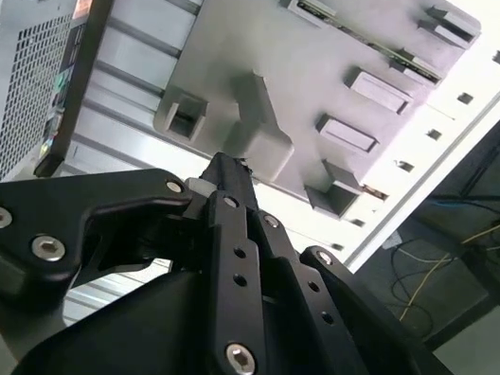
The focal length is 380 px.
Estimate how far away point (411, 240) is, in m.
1.40
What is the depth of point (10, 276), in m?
0.07
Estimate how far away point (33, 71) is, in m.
0.24
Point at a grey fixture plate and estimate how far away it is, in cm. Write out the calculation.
Pixel: (245, 32)
Edge pixels: (199, 16), (413, 113)
Span in the image = sqrt((413 - 199)**2 + (113 - 16)**2) = 235 px
Real span ~ 21.3 cm
Depth = focal length * real span / span in the image = 380 * 21.3 / 235 = 34.4 cm
